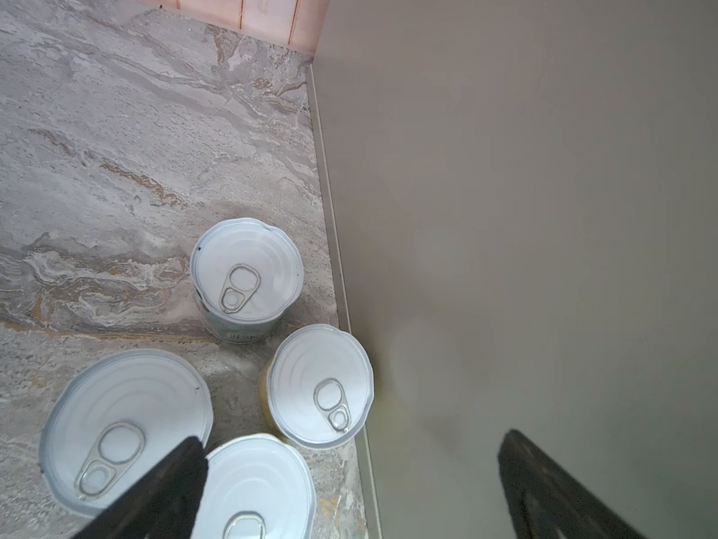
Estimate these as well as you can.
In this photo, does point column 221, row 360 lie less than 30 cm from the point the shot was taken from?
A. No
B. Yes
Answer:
B. Yes
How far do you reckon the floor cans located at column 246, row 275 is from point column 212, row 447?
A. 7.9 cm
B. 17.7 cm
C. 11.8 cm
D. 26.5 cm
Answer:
C. 11.8 cm
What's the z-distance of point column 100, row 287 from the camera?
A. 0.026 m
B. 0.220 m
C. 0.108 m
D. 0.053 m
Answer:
B. 0.220 m
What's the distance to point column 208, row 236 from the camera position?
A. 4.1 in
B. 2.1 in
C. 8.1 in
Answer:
C. 8.1 in
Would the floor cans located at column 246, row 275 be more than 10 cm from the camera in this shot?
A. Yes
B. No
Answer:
A. Yes
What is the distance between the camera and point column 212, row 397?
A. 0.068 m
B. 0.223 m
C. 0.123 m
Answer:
B. 0.223 m
